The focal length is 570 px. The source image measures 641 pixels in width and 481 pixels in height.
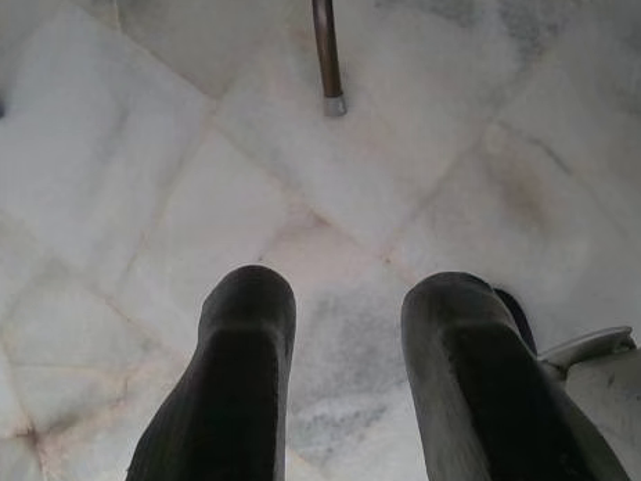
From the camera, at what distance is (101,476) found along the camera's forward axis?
26.00 inches

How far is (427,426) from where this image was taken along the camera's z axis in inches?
3.32

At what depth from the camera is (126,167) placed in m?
0.665

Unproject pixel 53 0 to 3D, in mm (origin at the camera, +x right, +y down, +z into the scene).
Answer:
(-326, -292, 692)

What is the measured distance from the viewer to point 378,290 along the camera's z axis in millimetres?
616

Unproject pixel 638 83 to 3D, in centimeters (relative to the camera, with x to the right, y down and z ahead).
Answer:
(32.3, -15.8, 58.2)

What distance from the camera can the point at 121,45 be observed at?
26.48 inches

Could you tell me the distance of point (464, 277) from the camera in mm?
112

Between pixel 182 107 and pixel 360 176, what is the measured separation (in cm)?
22.3

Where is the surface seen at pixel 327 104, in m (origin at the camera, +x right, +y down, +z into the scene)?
(0.007, -0.146, 0.614)

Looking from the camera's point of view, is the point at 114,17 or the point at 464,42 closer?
the point at 464,42

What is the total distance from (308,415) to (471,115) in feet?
1.219

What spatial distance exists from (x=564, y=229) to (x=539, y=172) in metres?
0.065

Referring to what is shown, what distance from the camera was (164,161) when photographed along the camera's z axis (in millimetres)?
657

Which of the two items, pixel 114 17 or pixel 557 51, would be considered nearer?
pixel 557 51

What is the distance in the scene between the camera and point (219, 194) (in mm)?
646

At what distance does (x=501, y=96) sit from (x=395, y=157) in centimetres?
12.7

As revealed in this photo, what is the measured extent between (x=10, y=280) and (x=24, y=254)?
3.8 cm

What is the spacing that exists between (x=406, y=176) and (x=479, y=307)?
54.3 centimetres

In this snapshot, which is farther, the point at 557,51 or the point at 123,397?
the point at 123,397

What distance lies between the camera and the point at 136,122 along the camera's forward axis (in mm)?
665
